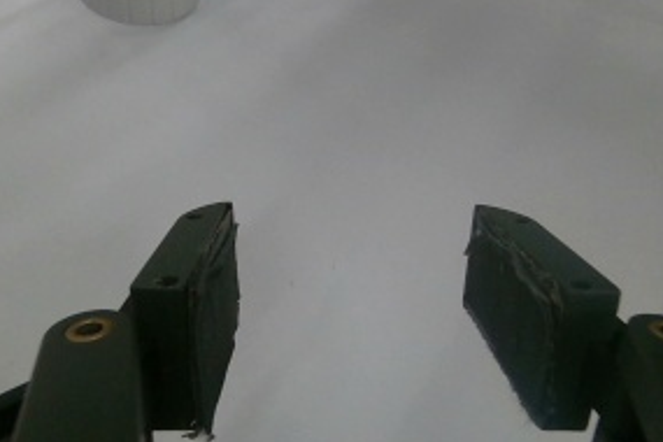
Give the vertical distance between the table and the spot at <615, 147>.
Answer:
0.000 meters.
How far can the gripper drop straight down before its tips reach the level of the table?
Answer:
0.084 meters.
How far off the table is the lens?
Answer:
0.174 meters.
